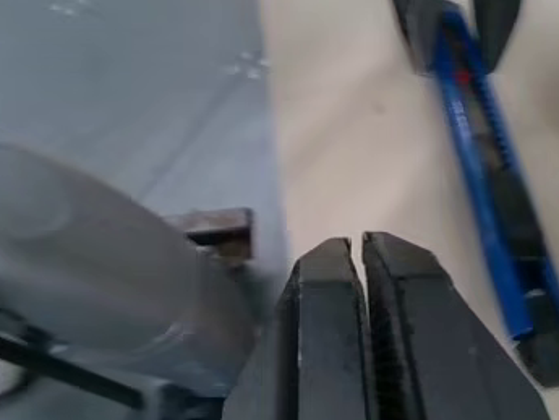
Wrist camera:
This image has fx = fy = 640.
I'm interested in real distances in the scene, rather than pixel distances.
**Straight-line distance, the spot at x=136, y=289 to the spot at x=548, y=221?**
294 mm

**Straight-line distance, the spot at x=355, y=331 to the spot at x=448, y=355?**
10 mm

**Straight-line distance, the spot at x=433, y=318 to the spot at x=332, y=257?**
20 mm

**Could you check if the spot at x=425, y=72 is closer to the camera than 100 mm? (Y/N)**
N

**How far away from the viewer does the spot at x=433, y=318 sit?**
70 mm

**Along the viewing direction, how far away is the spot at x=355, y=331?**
69 mm

